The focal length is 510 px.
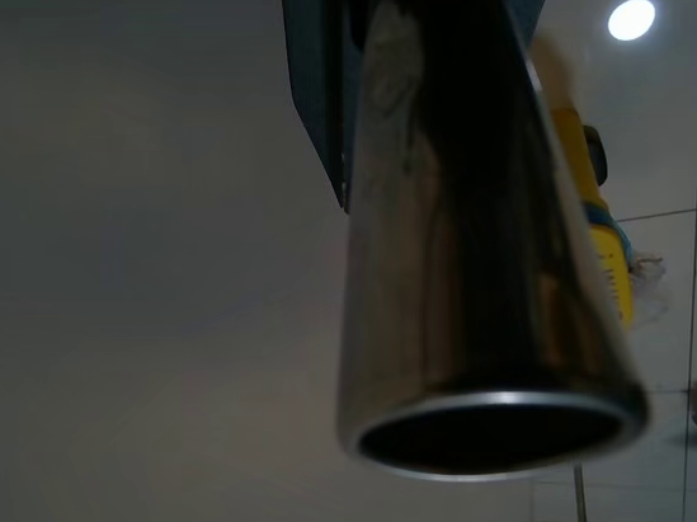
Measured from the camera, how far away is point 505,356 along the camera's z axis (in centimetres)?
4.5

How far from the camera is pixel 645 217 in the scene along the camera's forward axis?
82.5 centimetres

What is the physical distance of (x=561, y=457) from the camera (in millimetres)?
58

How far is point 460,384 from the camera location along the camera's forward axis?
0.045 meters

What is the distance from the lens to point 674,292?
90.1cm

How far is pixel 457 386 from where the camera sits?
0.146 ft
